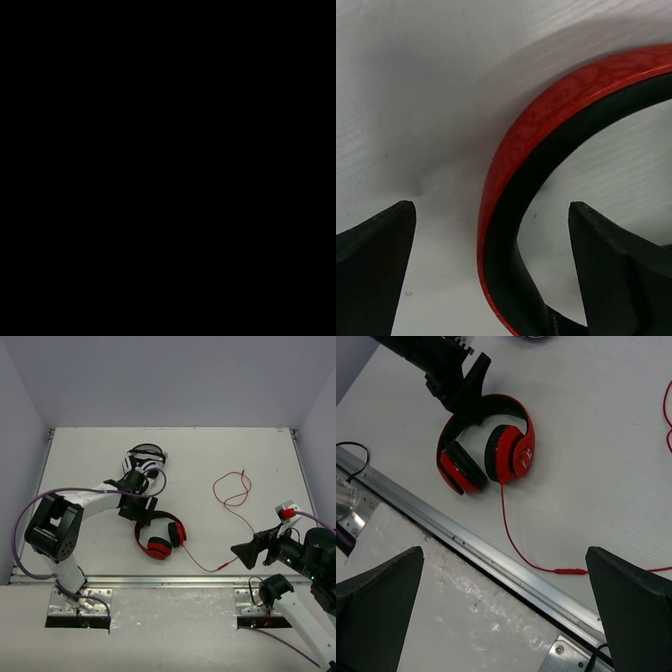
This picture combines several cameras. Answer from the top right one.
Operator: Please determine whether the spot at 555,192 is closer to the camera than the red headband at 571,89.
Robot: No.
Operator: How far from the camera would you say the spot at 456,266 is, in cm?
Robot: 19.1
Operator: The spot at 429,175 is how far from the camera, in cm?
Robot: 15.7
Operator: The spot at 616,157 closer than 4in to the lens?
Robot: No.
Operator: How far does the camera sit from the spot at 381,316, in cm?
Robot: 10.9
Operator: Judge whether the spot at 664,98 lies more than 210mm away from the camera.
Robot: No.
